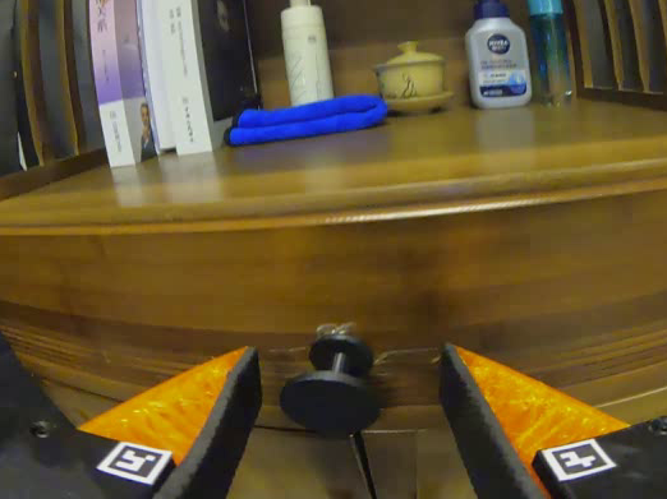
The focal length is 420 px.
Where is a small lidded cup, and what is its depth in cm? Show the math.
Pixel: (412, 77)
Opposite edges: (376, 89), (444, 70)
Span in pixels = √((444 − 376)² + (89 − 70)²) = 71 px
True span ≈ 7.1 cm
Depth = focal length × true span / span in pixels = 420 × 7.1 / 71 = 42.0 cm
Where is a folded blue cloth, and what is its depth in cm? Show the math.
Pixel: (306, 119)
Opposite edges: (229, 130), (387, 108)
Span in pixels = √((387 − 229)² + (130 − 108)²) = 160 px
True span ≈ 13.4 cm
Depth = focal length × true span / span in pixels = 420 × 13.4 / 160 = 35.2 cm
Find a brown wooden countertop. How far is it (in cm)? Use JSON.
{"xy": [423, 179], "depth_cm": 16.1}
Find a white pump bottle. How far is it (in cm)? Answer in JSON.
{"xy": [306, 38], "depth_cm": 38.0}
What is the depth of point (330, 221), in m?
0.15
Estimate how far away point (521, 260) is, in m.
0.15
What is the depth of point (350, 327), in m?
0.16
